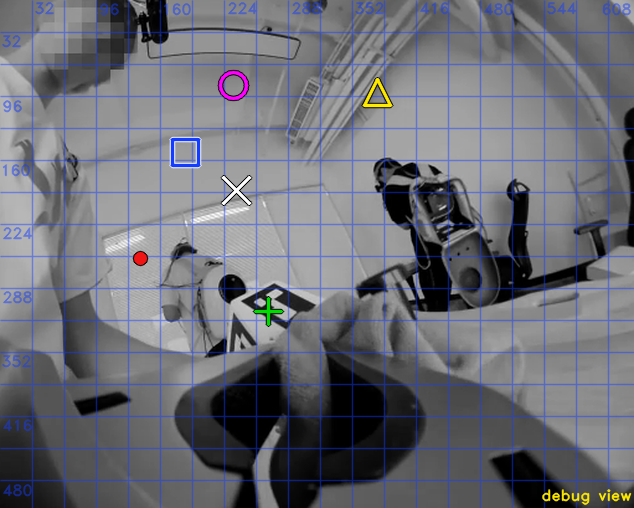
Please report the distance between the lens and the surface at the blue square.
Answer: About 2.13 m from the camera.
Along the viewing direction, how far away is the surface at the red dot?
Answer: Approximately 1.70 m.
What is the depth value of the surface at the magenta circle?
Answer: Depth: 1.70 m.
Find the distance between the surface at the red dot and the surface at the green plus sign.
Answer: I'd say 2.56 m.
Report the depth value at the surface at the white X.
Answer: Its depth is about 2.38 m.
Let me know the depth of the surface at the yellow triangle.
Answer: Around 1.96 m.
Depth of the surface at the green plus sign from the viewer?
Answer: Depth: 0.15 m.
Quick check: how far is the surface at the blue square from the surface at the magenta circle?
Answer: I'd say 1.15 m.
